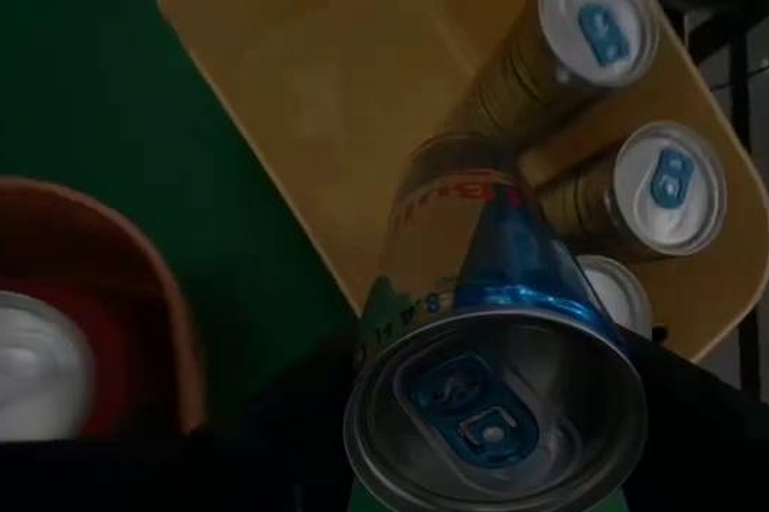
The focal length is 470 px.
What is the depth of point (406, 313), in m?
0.078
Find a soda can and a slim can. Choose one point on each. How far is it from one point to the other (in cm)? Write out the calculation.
Soda can: pixel (497, 413), depth ≈ 8.2 cm
Slim can: pixel (634, 206), depth ≈ 17.9 cm
Gap across the image ≈ 8.2 cm
Depth gap = 17.9 − 8.2 = 9.7 cm
Distance = √(gap across the image² + depth gap²) = √(8.2² + 9.7²) = 12.7 cm
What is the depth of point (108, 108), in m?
0.258
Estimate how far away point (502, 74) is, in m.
0.208
